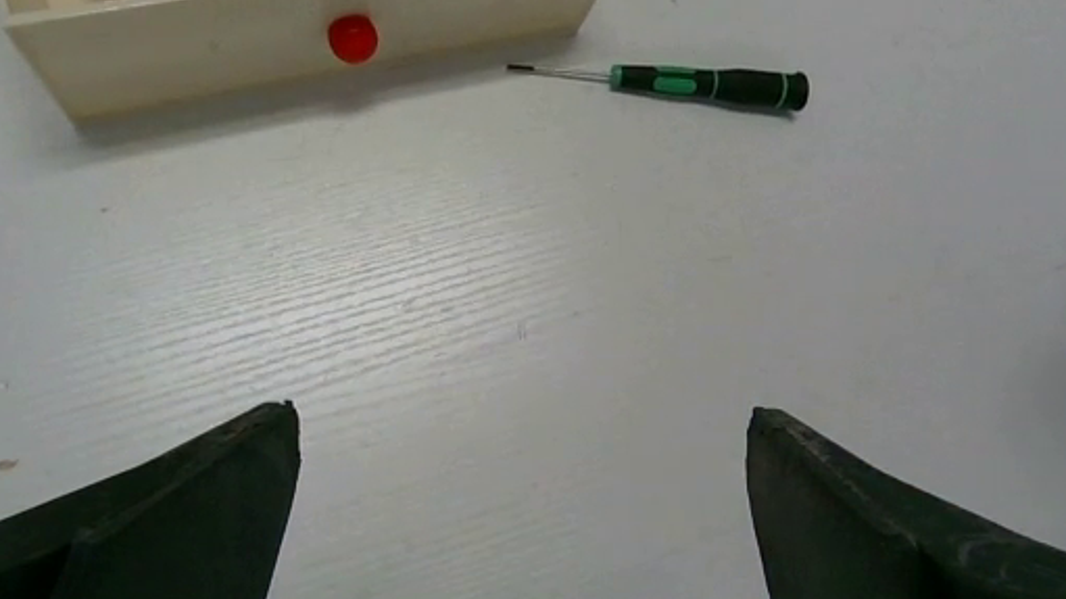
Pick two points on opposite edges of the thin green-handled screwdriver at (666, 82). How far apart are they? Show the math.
Real size ~ 14.7 cm
Edge pixels: (509, 69), (809, 94)
Apparent size = sqrt((809 - 509)**2 + (94 - 69)**2) = 301 px
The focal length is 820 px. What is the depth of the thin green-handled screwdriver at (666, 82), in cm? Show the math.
Distance = focal length * real size / apparent size = 820 * 14.7 / 301 = 40.0 cm
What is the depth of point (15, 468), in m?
0.29
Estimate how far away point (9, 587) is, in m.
0.07
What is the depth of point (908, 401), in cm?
39.5
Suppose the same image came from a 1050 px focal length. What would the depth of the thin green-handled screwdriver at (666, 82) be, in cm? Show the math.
Distance = focal length * real size / apparent size = 1050 * 14.7 / 301 = 51.3 cm
